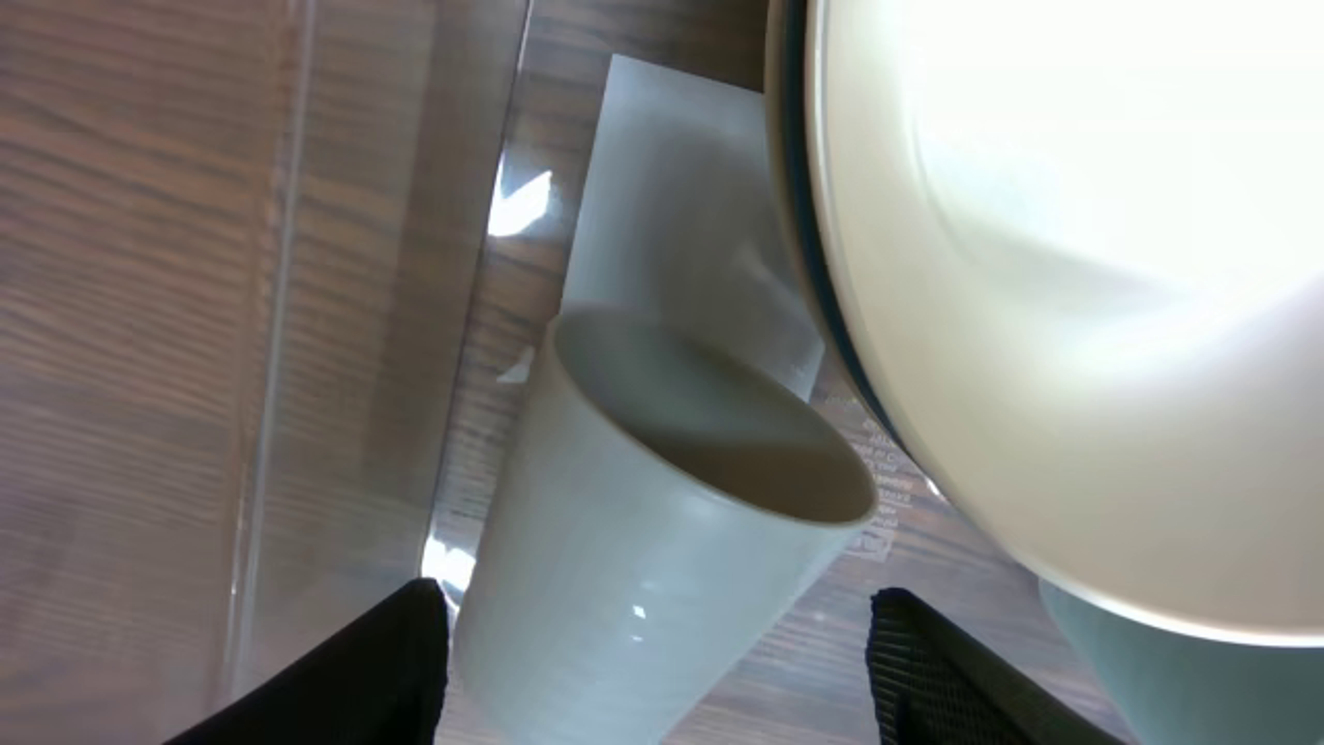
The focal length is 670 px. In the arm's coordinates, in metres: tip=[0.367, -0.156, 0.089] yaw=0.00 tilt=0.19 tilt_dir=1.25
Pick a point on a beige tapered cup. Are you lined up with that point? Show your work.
Beige tapered cup: at (683, 503)
Spot straight below the gripper: (650, 534)
Error right in the image ≈ 0.005 m
Error up in the image ≈ 0.006 m
Image right, in the arm's axes = (cos(yaw), sin(yaw)) = (cos(0.00), sin(0.00)) = (1.000, 0.000)
Image up, in the arm's axes = (-sin(yaw), cos(yaw)) = (0.000, 1.000)
Move = error right · image right + error up · image up = 0.005 · (1.000, 0.000) + 0.006 · (0.000, 1.000) = (0.005, 0.006) m
New position = tip + move = (0.367, -0.156) + (0.005, 0.006) = (0.372, -0.150) m
Length of the move = √(0.005² + 0.006²) = 0.008 m
Lined up (within 0.02 m)? 0.008 < 0.02, so yes
